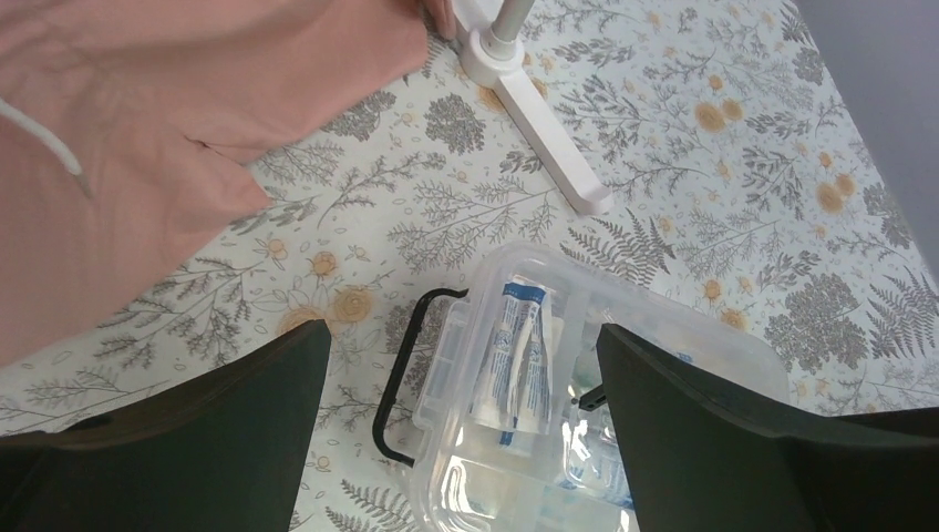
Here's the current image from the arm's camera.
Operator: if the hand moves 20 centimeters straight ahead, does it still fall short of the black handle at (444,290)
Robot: No.
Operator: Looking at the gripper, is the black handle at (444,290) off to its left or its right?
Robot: left
